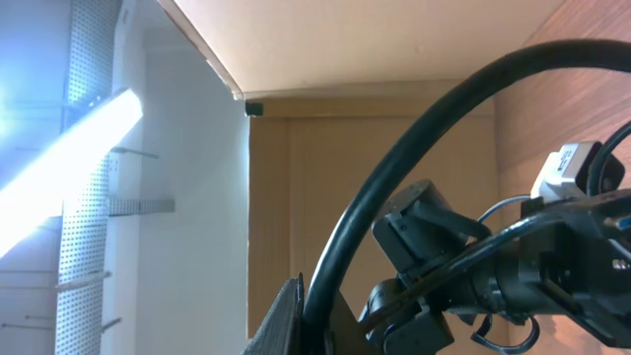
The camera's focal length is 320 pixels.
I want to know how far the surface at column 278, row 96 is from the surface at column 509, row 303. Use metres. Leave out the unit.
0.94

I want to know how far the surface at column 224, row 195 is from the surface at column 418, row 263. Use metres. Leave out the unit.
2.70

I want to know how far the surface at column 79, row 221 is from the surface at column 104, row 46. Use metres. Leave out the unit.
1.33

Looking at this photo, is the surface at column 36, row 212 farther from the camera than the surface at column 224, row 195?
nope

I want to know how far the surface at column 278, row 96 is from the camera. Use metres. Leave out the unit.
1.07

How far is the surface at column 509, row 303 from where the picture was taken (metres)? Leave out the unit.
0.24

